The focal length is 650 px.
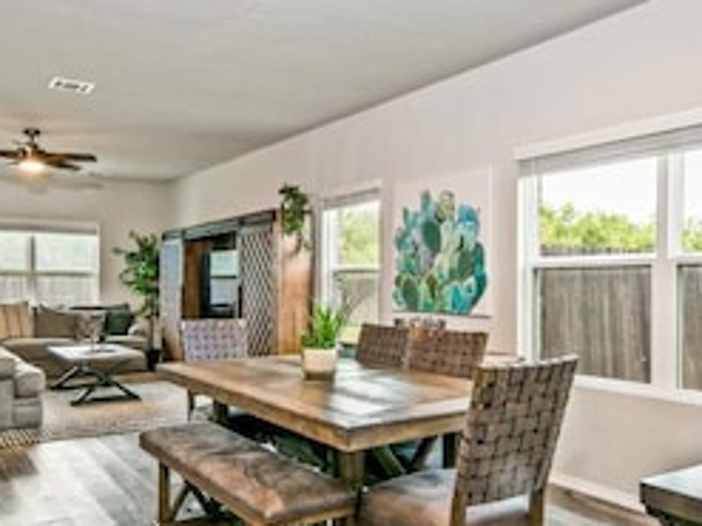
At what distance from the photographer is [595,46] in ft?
12.2

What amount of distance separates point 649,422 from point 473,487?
1.80 m

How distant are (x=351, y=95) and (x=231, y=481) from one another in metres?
3.46

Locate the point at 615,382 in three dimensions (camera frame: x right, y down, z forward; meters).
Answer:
(1.39, 0.65, 3.57)

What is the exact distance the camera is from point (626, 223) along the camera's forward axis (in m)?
3.61

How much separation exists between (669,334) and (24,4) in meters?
3.67

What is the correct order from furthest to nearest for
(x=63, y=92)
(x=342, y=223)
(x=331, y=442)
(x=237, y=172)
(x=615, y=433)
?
(x=237, y=172), (x=342, y=223), (x=63, y=92), (x=615, y=433), (x=331, y=442)

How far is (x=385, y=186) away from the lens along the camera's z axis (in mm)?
5208

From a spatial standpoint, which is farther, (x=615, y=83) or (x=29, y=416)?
(x=29, y=416)

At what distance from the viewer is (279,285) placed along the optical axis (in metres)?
6.26

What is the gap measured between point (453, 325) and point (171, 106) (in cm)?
291

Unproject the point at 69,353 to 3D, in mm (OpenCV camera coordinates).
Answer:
(-2861, 924, 6248)

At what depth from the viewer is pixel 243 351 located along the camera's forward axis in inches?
156

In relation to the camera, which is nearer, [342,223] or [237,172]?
[342,223]

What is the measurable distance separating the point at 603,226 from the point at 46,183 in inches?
287

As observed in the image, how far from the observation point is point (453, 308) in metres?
4.49

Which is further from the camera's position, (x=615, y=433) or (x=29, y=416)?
(x=29, y=416)

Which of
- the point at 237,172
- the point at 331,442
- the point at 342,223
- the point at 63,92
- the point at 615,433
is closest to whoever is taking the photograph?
the point at 331,442

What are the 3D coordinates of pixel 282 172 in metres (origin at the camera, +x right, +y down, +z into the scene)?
(-0.75, -0.92, 6.64)

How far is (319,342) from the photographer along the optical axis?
3.09 metres

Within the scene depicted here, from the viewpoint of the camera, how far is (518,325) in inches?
160

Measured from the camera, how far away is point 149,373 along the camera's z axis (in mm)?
7791

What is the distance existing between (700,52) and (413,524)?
102 inches
